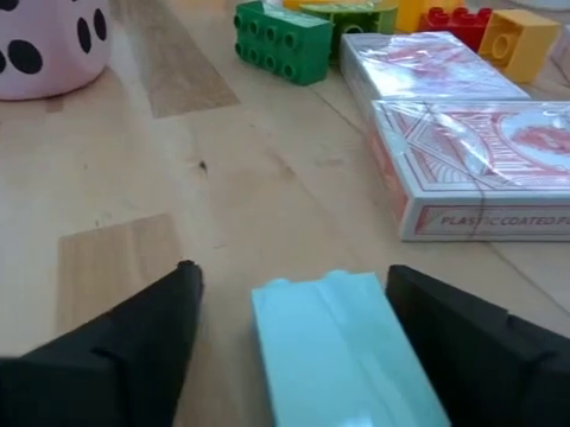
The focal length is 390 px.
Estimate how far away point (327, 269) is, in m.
0.12
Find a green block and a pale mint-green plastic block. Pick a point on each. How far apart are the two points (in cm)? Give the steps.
Green block: at (284, 36), depth ≈ 21.1 cm
Pale mint-green plastic block: at (347, 378), depth ≈ 7.4 cm
Gap across the image ≈ 13.0 cm
Depth gap = 21.1 - 7.4 = 13.7 cm
Total distance = √(gap across the image² + depth gap²) = √(13.0² + 13.7²) = 18.9 cm
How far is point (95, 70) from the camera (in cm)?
21.4
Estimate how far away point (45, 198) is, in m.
0.15
